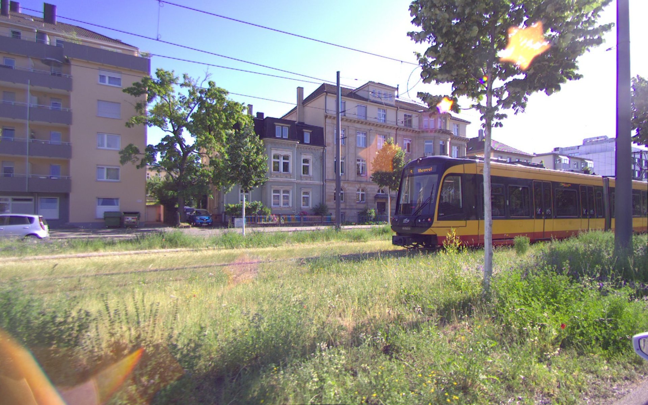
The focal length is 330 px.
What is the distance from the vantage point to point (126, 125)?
99.8 ft

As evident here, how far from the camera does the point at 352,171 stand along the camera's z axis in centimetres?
4510

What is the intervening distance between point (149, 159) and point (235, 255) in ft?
68.0

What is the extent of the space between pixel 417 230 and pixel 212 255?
648 cm

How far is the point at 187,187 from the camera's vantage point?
29.7 m

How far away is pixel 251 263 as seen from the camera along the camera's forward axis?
9061 millimetres

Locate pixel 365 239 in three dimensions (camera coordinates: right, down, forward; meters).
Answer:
(1.90, 1.61, 16.16)

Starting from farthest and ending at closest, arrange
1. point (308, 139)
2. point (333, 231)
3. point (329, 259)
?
1. point (308, 139)
2. point (333, 231)
3. point (329, 259)

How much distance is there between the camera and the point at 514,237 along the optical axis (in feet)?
36.5

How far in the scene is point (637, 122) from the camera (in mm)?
10588

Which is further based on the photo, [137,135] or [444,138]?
[444,138]

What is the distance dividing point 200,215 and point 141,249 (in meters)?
21.9

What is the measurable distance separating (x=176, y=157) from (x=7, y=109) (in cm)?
1249

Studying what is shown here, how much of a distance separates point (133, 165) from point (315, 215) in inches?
739

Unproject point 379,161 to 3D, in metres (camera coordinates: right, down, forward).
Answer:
(3.50, -2.80, 22.13)

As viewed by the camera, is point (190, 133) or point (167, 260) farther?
point (190, 133)

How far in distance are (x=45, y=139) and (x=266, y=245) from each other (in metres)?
27.9

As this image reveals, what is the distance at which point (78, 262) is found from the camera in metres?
8.58

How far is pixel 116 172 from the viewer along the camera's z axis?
30312mm

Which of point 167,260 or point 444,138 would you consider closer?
point 167,260

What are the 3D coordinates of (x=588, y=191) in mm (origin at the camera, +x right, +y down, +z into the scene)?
(13363, -678, 16929)

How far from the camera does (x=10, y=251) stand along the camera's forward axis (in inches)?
421

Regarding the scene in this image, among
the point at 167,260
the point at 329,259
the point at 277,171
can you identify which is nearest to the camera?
the point at 329,259
